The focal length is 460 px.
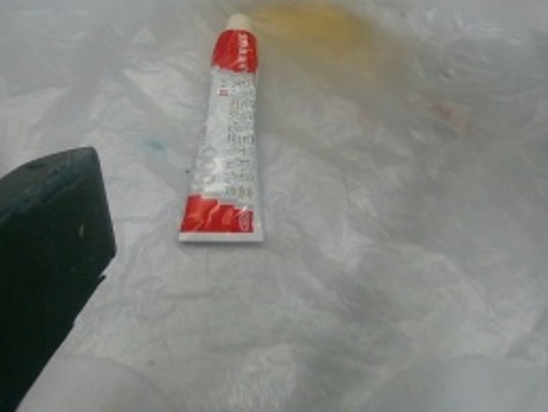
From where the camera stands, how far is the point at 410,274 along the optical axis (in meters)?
0.188

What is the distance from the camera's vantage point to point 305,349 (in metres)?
0.170

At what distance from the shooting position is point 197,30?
0.261m

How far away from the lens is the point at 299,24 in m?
0.273

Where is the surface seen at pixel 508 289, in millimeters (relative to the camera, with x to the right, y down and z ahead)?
(98, 35, 185)

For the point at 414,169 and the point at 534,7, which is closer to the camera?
the point at 414,169

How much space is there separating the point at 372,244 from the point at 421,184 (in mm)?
43

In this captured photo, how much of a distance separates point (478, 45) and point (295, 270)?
0.629ft

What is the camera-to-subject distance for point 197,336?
0.171 m

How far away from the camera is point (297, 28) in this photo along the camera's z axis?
27.1 cm

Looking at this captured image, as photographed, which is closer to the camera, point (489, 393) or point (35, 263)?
point (35, 263)

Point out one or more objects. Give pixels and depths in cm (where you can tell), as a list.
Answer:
- red-and-white tube (220,139): 21.1 cm
- crumpled clear plastic bag (421,289)

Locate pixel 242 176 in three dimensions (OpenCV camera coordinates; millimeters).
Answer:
(-13, -13, 203)

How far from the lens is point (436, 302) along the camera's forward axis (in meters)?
0.182

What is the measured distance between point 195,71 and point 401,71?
11.5cm

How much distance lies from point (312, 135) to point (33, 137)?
0.126m

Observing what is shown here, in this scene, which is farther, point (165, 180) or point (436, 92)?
point (436, 92)

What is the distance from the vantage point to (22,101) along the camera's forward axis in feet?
0.743
